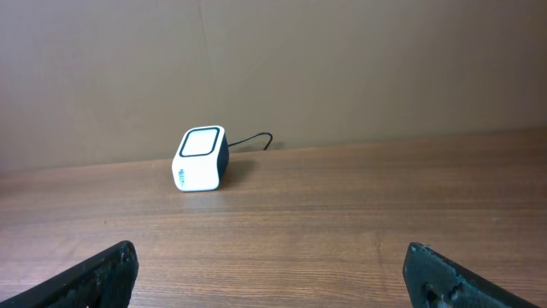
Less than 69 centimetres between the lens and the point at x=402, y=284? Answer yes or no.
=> Yes.
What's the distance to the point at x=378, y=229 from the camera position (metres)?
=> 0.360
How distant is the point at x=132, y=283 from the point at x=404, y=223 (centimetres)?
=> 35.3
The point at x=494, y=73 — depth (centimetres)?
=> 52.1
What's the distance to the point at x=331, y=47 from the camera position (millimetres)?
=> 545
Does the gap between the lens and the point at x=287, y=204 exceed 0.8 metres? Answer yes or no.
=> No.
